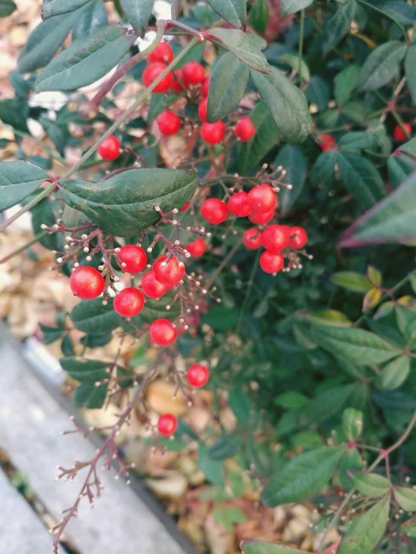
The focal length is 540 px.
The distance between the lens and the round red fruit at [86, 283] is 13.5 cm.
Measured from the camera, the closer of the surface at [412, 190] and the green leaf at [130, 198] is the surface at [412, 190].
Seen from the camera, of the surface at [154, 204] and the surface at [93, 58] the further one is the surface at [93, 58].
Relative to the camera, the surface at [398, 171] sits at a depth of 17.4 cm.
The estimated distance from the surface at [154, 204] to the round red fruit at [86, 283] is 2.6 cm.
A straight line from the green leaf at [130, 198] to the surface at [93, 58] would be 5.4 cm long.
